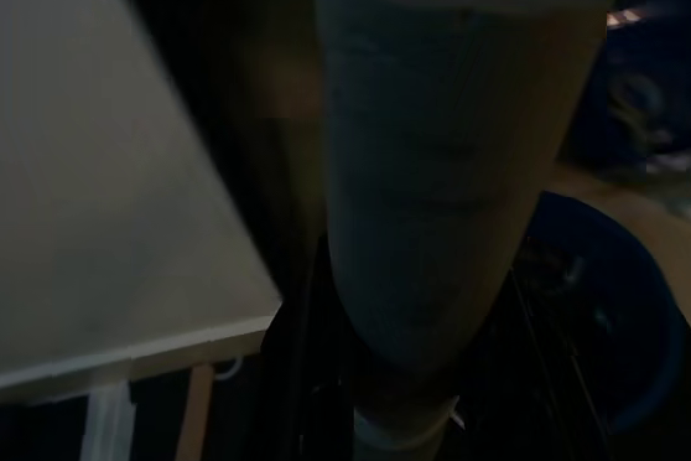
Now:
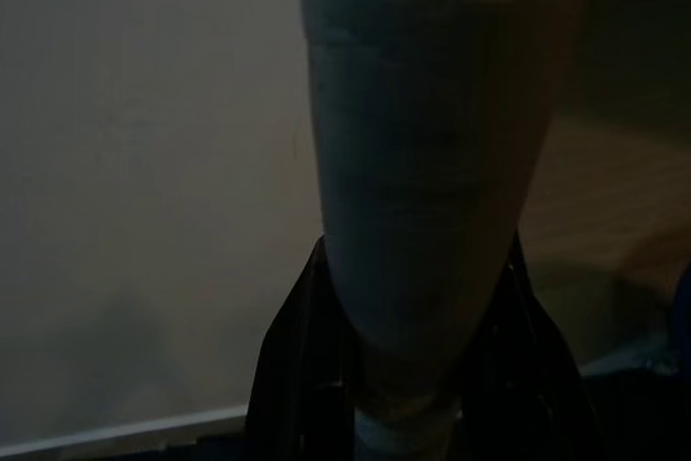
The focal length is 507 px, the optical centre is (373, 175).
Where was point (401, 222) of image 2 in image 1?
on the gripper
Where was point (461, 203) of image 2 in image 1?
on the gripper
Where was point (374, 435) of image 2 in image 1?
on the gripper
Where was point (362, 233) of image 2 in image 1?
on the gripper
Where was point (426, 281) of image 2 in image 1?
on the gripper
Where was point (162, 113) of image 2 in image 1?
out of view
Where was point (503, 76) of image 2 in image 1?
on the gripper
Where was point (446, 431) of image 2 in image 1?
on the gripper
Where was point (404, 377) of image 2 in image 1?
on the gripper
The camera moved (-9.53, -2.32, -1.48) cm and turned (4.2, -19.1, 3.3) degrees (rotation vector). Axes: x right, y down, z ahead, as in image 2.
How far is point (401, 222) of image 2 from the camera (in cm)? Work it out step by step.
Same point in image 1: it moves with the camera, so can't triangulate
Depth ≈ 5.6 cm
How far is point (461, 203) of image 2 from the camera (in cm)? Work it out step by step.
Same point in image 1: it moves with the camera, so can't triangulate
Depth ≈ 5.5 cm
